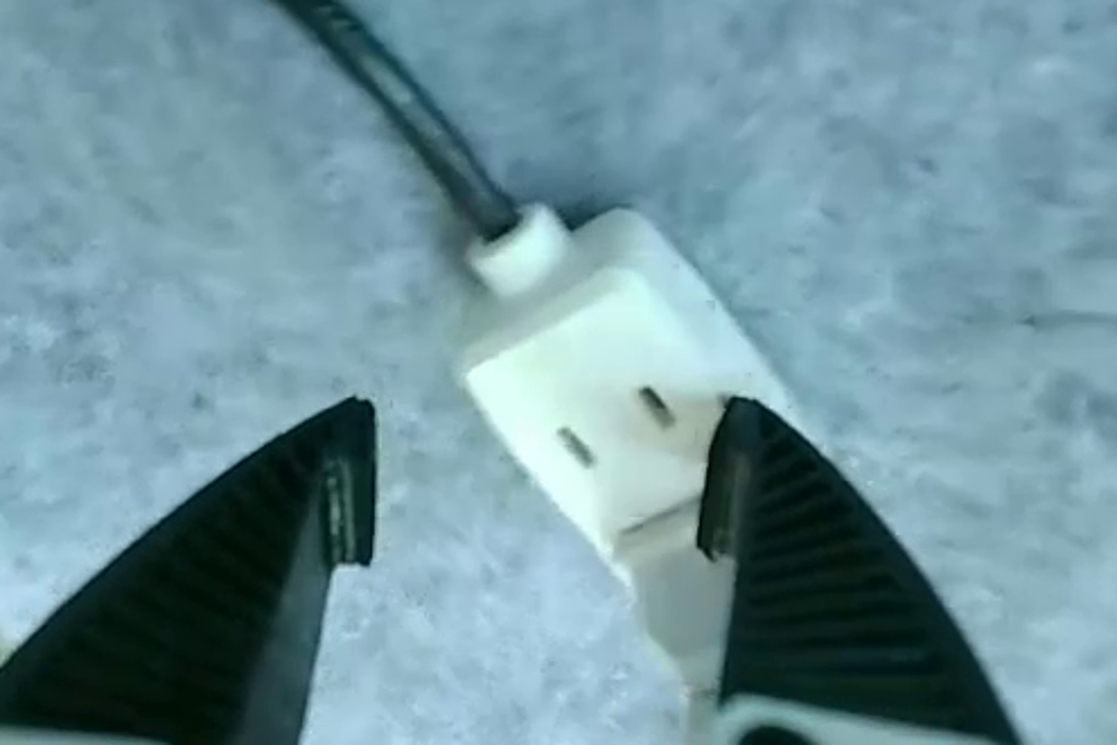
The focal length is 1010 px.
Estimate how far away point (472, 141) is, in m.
0.124
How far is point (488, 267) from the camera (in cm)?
12.3
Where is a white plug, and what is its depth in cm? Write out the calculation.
Location: (603, 362)
Opposite edges: (551, 496), (749, 344)
Size in pixels = sqrt((749 - 551)**2 + (496 - 344)**2) = 250 px
True size ~ 3.1 cm
Distance = focal length * true size / size in pixels = 1010 * 3.1 / 250 = 12.5 cm
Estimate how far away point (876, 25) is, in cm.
10.8
